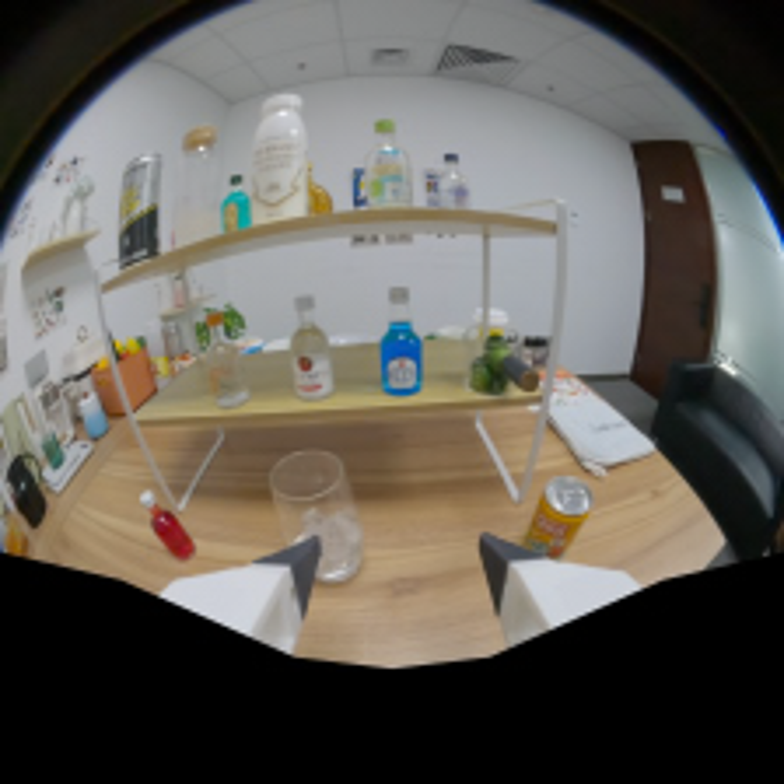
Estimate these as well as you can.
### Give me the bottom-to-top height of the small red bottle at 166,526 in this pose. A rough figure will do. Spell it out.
Four inches

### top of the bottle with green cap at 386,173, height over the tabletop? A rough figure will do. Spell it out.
Sixteen inches

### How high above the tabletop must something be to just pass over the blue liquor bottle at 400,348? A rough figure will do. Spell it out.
Ten inches

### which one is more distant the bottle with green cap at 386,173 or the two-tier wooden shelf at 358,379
The two-tier wooden shelf

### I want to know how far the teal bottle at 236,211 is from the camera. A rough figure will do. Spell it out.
Twelve inches

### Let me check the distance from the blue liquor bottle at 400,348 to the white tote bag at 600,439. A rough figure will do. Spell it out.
Sixteen inches

